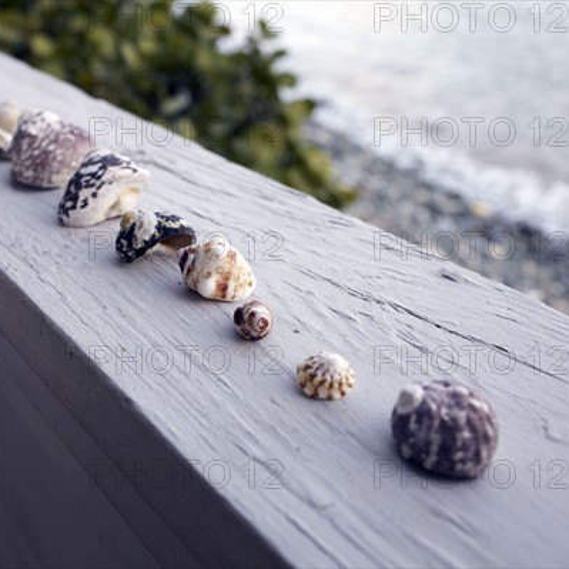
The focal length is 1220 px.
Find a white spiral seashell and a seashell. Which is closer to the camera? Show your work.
White spiral seashell: at (217, 271), depth ≈ 35.2 cm
Seashell: at (445, 428), depth ≈ 29.0 cm
Depths: 29.0 < 35.2
Closer: seashell
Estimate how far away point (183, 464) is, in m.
0.286
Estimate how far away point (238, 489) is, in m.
0.279
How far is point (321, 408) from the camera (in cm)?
30.8
